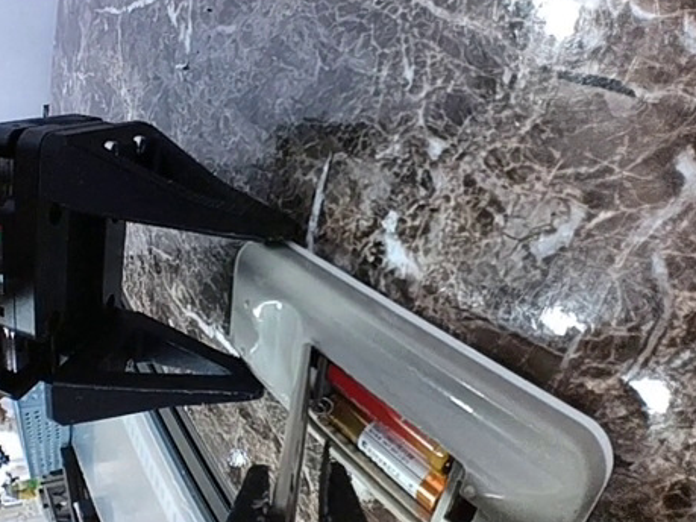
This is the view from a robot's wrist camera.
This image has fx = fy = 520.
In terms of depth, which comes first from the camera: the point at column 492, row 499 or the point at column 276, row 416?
the point at column 492, row 499
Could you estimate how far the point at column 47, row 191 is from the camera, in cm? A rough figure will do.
13 cm
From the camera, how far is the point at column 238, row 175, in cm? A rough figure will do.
20 cm
